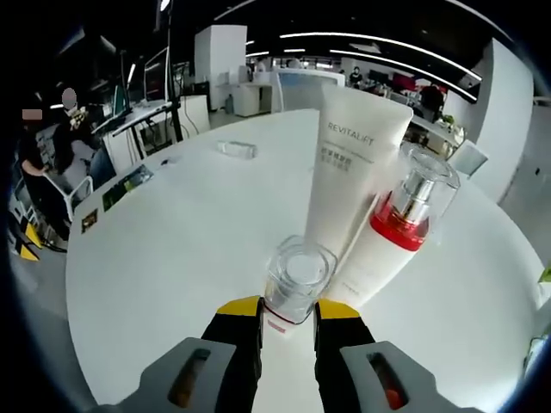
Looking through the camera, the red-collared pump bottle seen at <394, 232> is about 3.5 inches away.
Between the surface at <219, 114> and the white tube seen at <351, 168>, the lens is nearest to the white tube seen at <351, 168>.
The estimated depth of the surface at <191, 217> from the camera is 10.1 inches.
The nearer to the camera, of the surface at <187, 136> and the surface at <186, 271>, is the surface at <186, 271>.
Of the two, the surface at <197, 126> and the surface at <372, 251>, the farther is the surface at <197, 126>.
